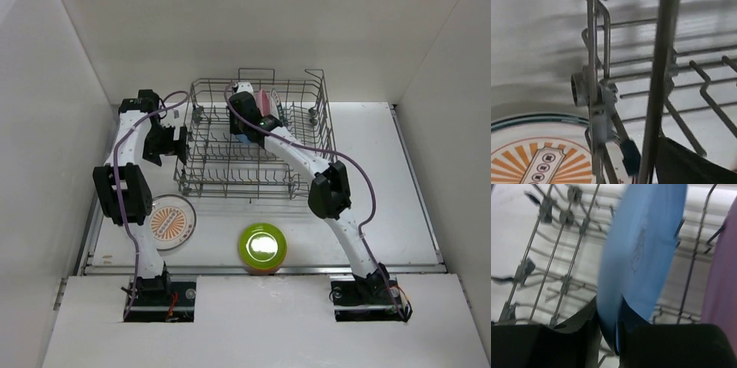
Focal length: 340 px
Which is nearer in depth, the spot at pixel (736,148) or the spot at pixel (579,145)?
the spot at pixel (579,145)
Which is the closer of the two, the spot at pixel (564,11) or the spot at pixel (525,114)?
the spot at pixel (564,11)
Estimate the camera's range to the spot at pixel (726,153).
39.1 centimetres
